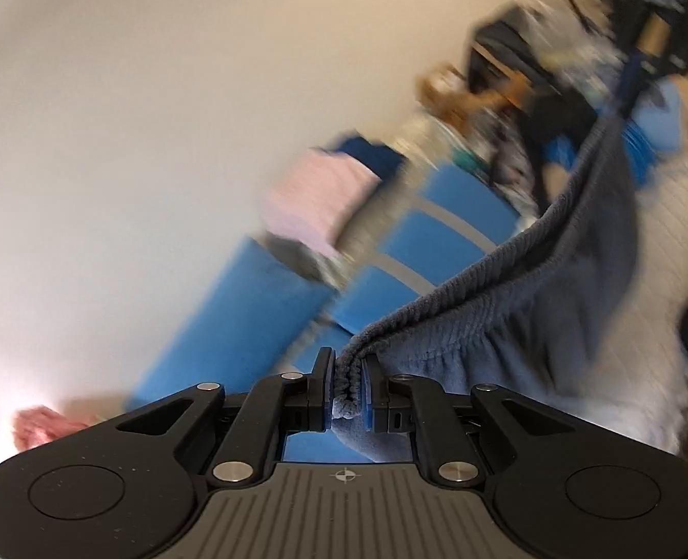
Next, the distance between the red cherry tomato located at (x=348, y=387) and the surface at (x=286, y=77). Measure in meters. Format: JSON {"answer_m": null}
